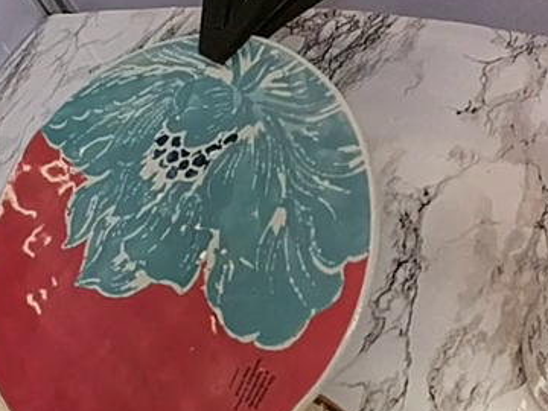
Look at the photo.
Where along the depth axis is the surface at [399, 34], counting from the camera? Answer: 36.3 cm.
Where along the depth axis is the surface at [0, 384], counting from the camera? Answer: 21.4 cm.
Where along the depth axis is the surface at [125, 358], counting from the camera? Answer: 20.6 cm.
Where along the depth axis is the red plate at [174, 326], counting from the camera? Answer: 20.7 cm.
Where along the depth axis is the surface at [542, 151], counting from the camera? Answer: 27.5 cm.
